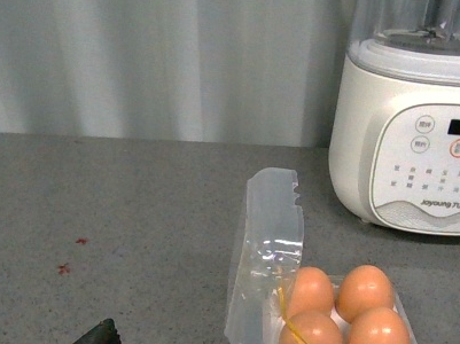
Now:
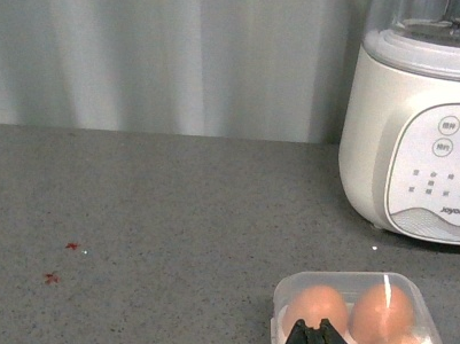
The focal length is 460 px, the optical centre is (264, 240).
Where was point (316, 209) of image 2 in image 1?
[307, 206]
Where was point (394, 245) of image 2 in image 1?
[380, 237]
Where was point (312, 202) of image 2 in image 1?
[304, 200]
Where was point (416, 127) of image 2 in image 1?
[396, 126]
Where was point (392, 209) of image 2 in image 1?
[377, 202]
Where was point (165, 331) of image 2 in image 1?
[169, 314]
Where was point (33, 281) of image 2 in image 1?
[47, 272]
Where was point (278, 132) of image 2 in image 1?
[272, 137]
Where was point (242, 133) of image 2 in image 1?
[238, 138]
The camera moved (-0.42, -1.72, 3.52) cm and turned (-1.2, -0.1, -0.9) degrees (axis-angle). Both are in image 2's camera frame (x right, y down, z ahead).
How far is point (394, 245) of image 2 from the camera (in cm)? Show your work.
Same point in image 1: (380, 237)
Lens distortion: small
Without the rotation = (380, 237) rotated by (1.2, 0.1, 0.9) degrees = (381, 229)
Shift in y = 229 − 245 = -16 px
Pixels from centre = 229 − 240 = -11 px
Depth = (focal length × move down − pixels from centre × move ahead) / shift = (460 × (-1.72) − (-11) × 3.52) / (-16) = (-791.2 − (-38.72)) / (-16) = -752.48 / (-16) = 47.0 cm
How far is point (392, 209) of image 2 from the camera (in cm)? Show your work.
Same point in image 1: (377, 202)
Lens distortion: small
Without the rotation = (377, 202) rotated by (1.2, 0.1, 0.9) degrees = (379, 194)
Shift in y = 194 − 209 = -15 px
Pixels from centre = 194 − 240 = -46 px
Depth = (focal length × move down − pixels from centre × move ahead) / shift = (460 × (-1.72) − (-46) × 3.52) / (-15) = (-791.2 − (-161.92)) / (-15) = -629.28 / (-15) = 42.0 cm
